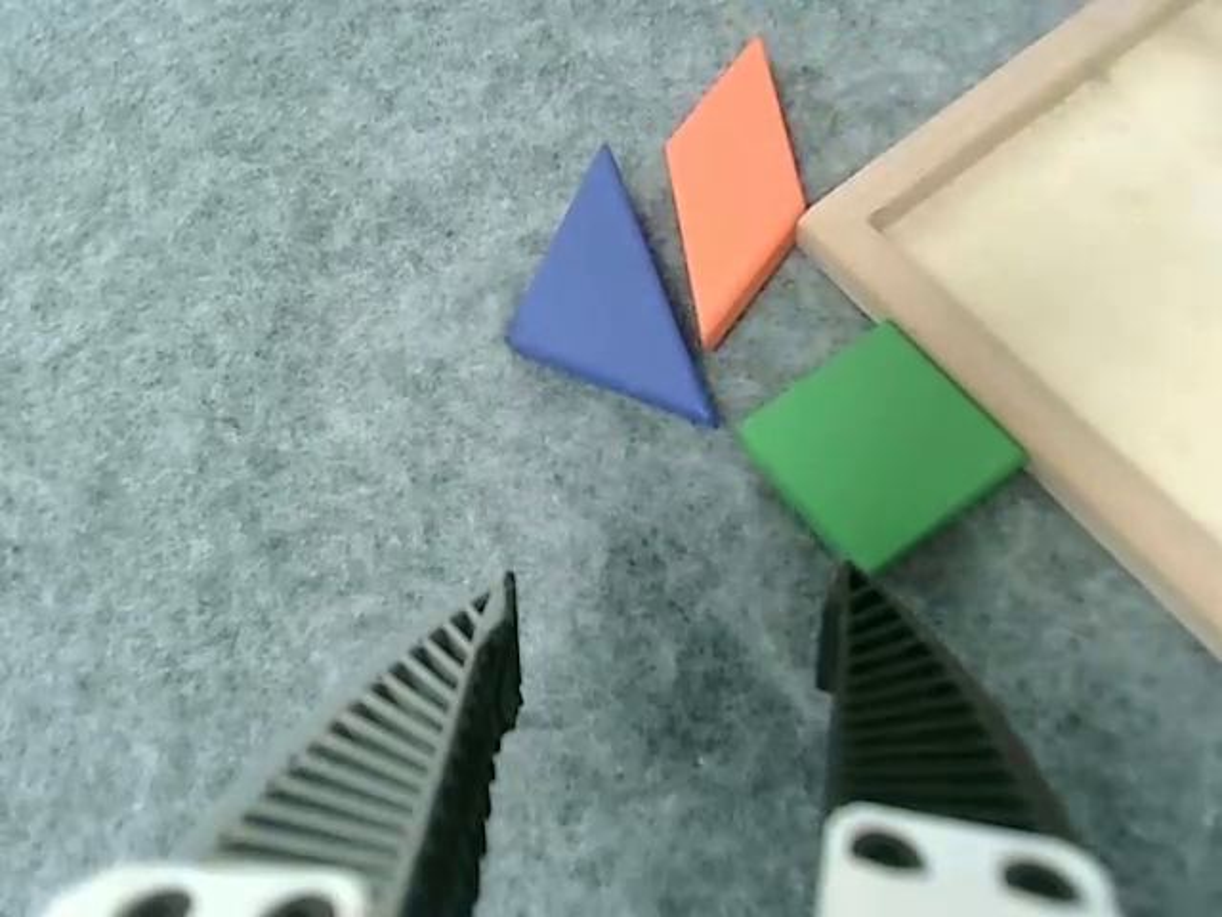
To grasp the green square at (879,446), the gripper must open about 3.7 centimeters.
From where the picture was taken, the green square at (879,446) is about 15.3 centimeters away.
